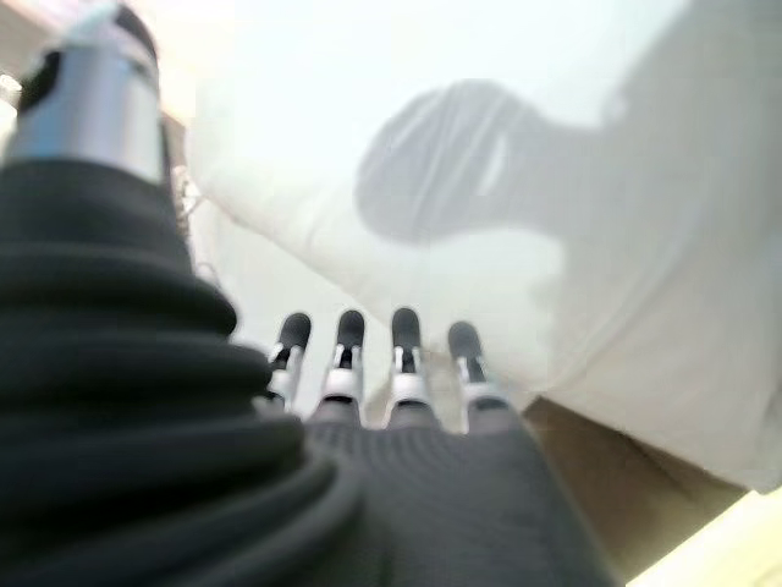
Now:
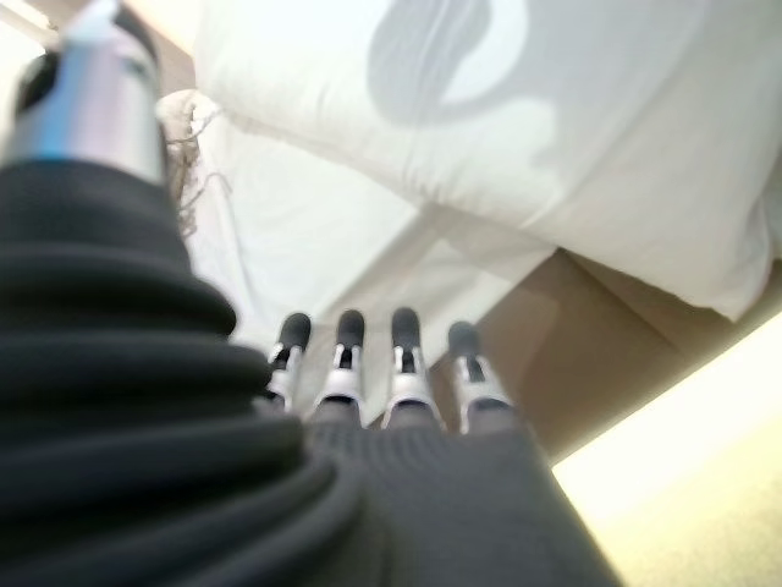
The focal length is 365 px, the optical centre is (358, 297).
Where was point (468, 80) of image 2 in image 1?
[472, 264]
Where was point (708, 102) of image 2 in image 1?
[726, 316]
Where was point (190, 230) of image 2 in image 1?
hidden
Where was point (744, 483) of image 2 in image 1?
out of view
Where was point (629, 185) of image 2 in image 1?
[648, 389]
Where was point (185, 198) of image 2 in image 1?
hidden
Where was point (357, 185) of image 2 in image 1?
hidden
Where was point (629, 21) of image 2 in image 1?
[641, 234]
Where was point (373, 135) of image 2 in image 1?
[372, 290]
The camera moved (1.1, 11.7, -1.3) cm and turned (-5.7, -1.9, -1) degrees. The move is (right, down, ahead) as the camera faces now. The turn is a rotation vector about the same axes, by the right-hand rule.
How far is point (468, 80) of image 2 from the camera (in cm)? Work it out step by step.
Same point in image 1: (472, 264)
Lens distortion: small
With the camera's turn undone = (472, 264) rotated by (5.7, 1.9, 1) degrees = (488, 229)
Parallax in y = 229 - 80 = 149 px
Pixels from centre = 229 - 297 = -68 px
Depth = (focal length * move down - pixels from centre * move ahead) / parallax = (365 * 11.7 - (-68) * (-1.3)) / 149 = (4270.5 - 88.4) / 149 = 4182.1 / 149 = 28.1 cm
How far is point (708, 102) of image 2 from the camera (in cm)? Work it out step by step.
Same point in image 1: (726, 316)
Lens distortion: small
With the camera's turn undone = (726, 316) rotated by (5.7, 1.9, 1) degrees = (751, 286)
Parallax in y = 286 - 102 = 184 px
Pixels from centre = 286 - 297 = -11 px
Depth = (focal length * move down - pixels from centre * move ahead) / parallax = (365 * 11.7 - (-11) * (-1.3)) / 184 = (4270.5 - 14.3) / 184 = 4256.2 / 184 = 23.1 cm
